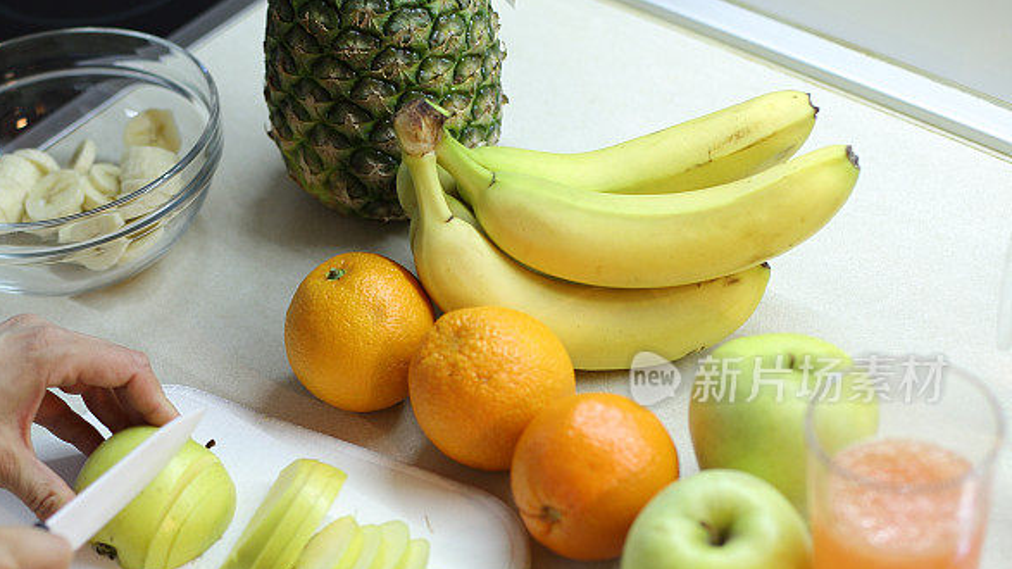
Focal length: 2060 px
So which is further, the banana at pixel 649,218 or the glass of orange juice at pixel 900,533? the banana
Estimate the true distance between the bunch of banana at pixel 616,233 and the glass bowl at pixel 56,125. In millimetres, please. 396 millimeters
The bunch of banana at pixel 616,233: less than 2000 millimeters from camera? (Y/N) Y
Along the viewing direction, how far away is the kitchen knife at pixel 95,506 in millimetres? 865 millimeters
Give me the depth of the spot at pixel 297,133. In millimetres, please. 1066 millimeters
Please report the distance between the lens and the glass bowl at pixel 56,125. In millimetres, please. 1203 millimeters
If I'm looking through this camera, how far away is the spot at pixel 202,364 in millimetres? 1042 millimeters
